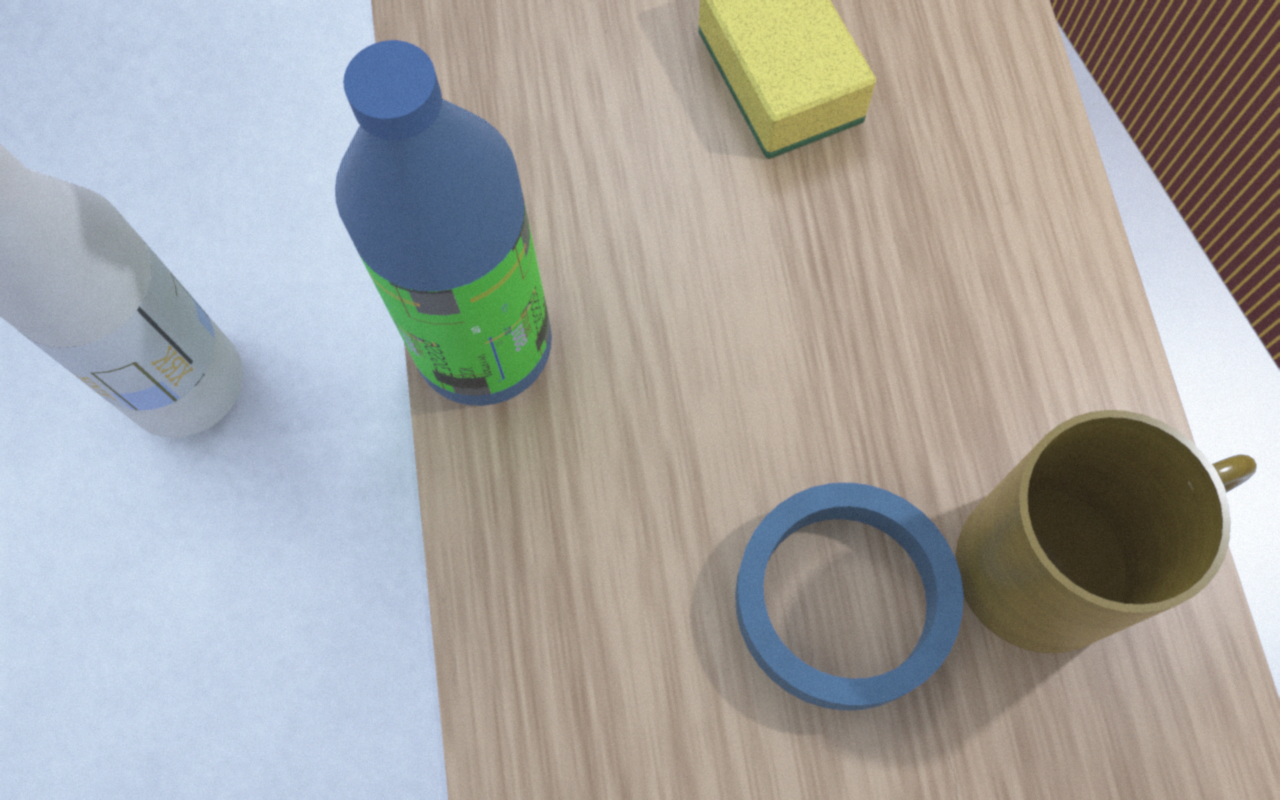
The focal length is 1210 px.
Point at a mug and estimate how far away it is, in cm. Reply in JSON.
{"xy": [1099, 531], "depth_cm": 55.6}
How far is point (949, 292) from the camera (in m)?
0.603
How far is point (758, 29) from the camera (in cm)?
61.2
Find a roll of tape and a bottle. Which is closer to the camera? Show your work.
Roll of tape: pixel (909, 537), depth: about 54.1 cm
Bottle: pixel (442, 229), depth: about 43.3 cm
Compare the depths: 43.3 < 54.1
Answer: bottle
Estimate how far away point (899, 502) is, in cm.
54.2
